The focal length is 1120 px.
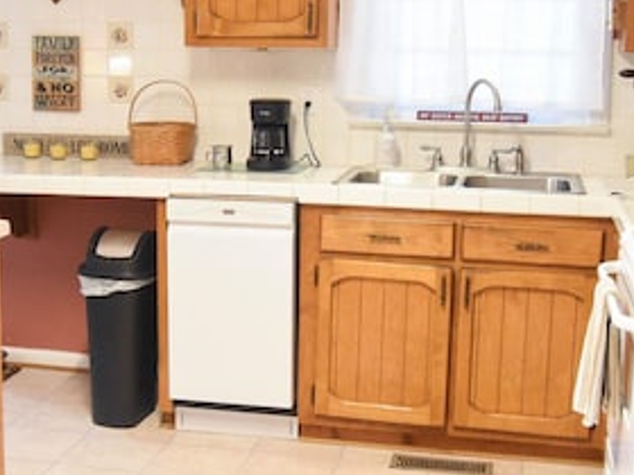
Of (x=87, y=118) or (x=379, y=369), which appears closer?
(x=379, y=369)

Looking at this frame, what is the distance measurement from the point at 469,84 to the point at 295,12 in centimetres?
73

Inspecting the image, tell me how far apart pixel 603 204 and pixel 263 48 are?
4.59ft

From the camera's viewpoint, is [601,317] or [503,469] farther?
[503,469]

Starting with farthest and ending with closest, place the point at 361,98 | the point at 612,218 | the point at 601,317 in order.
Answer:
1. the point at 361,98
2. the point at 612,218
3. the point at 601,317

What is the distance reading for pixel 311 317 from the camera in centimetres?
390

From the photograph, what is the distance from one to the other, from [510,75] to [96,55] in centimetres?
166

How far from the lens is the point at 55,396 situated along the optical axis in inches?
173

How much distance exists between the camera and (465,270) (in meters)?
3.78

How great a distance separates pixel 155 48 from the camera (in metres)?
4.49

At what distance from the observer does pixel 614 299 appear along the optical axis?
285cm

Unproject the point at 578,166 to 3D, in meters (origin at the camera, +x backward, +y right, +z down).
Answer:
(-4.23, 0.96, -0.27)

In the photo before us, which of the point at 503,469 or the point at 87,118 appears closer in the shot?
the point at 503,469

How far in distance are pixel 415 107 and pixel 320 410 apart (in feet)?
3.99

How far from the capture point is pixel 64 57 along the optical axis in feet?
15.0

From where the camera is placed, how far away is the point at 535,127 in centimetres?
423

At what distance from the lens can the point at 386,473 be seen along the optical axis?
3.76m

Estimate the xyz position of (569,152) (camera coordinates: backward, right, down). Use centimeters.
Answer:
(-423, 93, -32)

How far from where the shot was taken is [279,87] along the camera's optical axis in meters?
4.39

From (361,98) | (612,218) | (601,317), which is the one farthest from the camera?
(361,98)

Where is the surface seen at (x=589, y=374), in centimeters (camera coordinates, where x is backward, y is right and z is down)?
(-301, 71, 36)

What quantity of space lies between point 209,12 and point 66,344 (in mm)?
1617

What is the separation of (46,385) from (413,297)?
1.64 m
